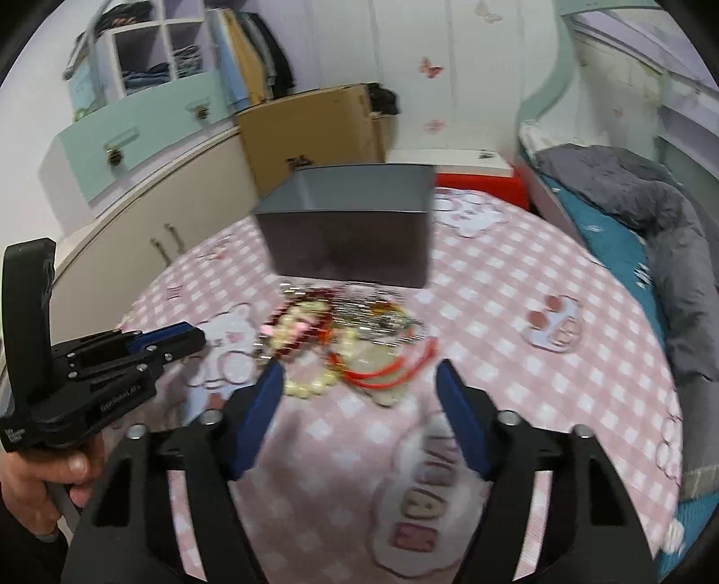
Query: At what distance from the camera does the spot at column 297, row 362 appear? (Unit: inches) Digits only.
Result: 7.2
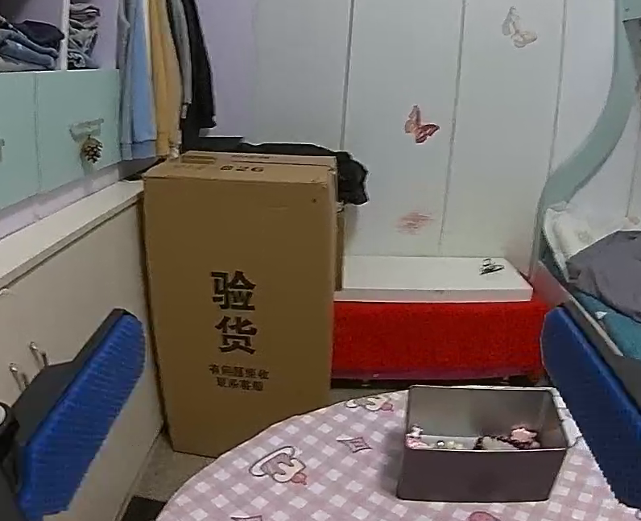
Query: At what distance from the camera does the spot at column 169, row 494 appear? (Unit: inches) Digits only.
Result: 47.1
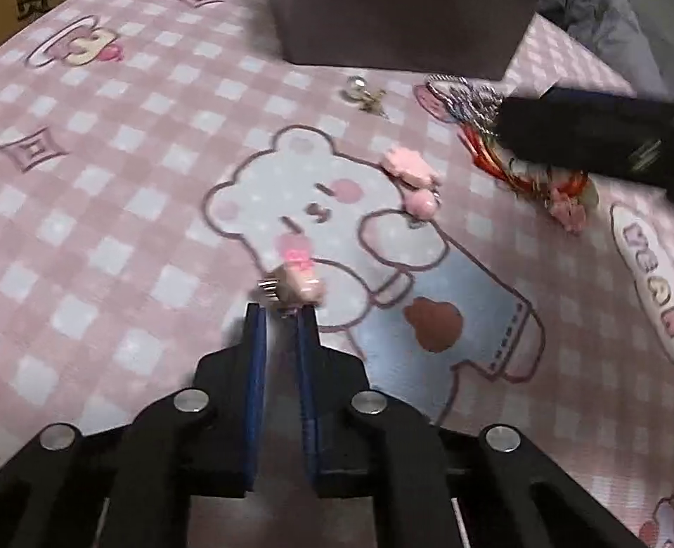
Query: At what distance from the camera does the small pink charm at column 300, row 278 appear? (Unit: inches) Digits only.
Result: 5.2
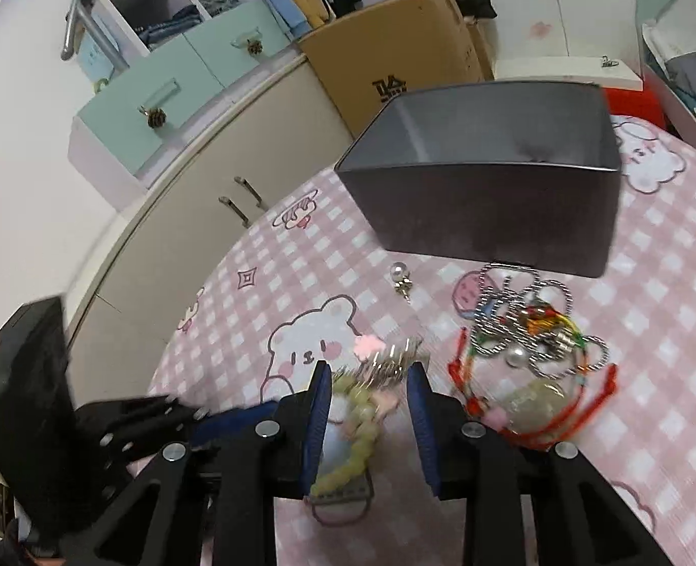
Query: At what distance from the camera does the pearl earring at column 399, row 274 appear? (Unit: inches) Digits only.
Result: 7.2
